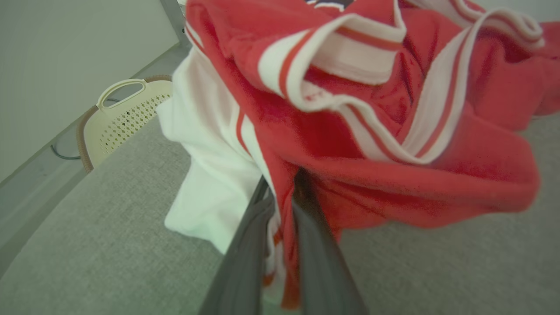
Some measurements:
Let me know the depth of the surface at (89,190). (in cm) 13.1 centimeters.
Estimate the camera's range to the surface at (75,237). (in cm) 11.6 centimeters.
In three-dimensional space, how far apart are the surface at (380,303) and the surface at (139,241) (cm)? 11.7 centimeters.
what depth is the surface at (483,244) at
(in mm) 87 millimeters.
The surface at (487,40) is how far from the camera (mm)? 93 millimeters.
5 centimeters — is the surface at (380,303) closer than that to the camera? No.
